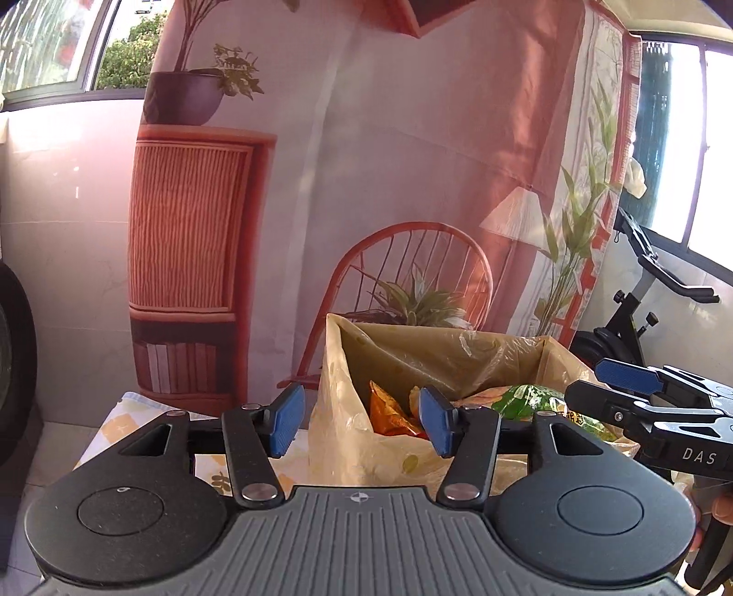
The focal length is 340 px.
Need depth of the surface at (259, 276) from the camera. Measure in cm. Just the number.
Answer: 52.8
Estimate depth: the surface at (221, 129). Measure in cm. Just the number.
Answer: 40.6
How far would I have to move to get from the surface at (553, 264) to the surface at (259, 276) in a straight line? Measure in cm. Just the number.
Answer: 73.8
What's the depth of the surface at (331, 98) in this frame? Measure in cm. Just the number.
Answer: 45.0
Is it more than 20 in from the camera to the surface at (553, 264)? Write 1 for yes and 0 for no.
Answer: 1
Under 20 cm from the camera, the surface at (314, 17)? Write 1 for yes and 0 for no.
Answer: 0
